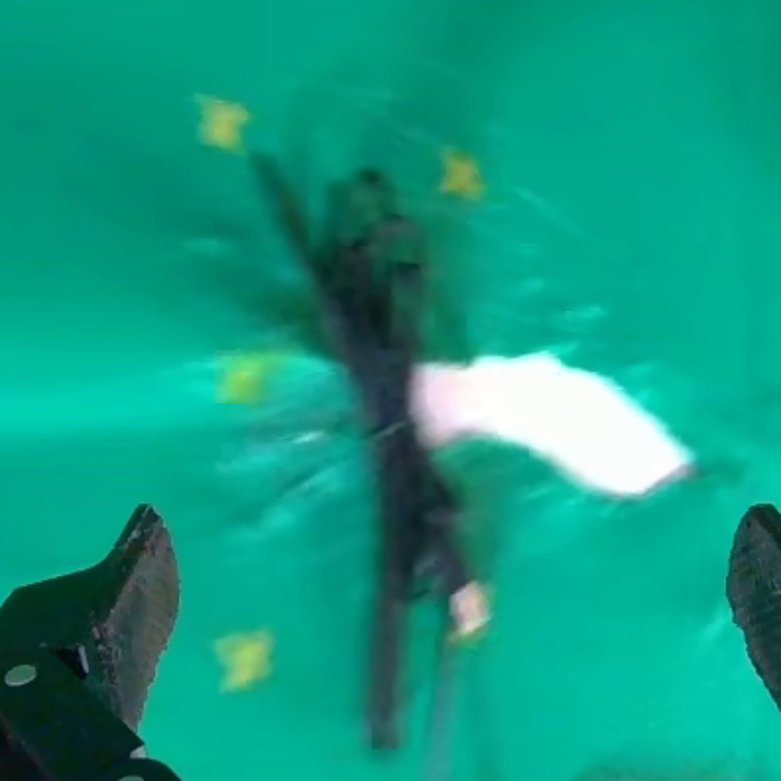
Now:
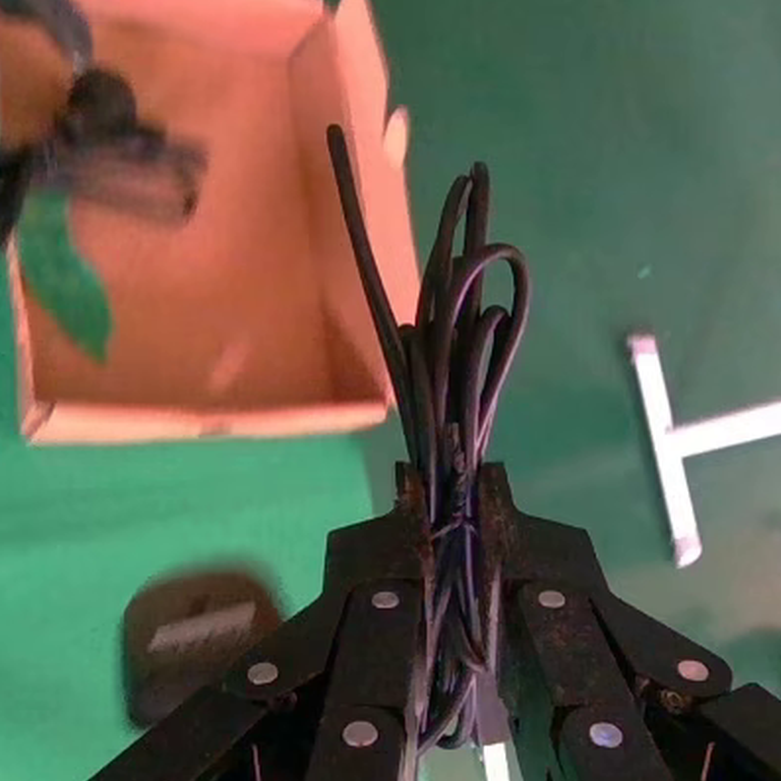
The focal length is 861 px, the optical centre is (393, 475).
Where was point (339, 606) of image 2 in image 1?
on the gripper
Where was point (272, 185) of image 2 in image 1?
out of view
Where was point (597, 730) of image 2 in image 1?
on the gripper
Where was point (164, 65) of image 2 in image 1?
out of view
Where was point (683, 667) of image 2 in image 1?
on the gripper
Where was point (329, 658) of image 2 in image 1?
on the gripper
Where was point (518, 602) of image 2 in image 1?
on the gripper
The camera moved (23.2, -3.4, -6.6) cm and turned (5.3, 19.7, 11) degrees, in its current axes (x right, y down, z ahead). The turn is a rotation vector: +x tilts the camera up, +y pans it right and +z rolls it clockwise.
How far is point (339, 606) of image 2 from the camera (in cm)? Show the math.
Same point in image 1: it moves with the camera, so can't triangulate
Estimated depth: about 11.4 cm
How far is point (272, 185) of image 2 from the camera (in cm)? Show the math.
Same point in image 1: out of view, so can't triangulate
Estimated depth: about 51.1 cm
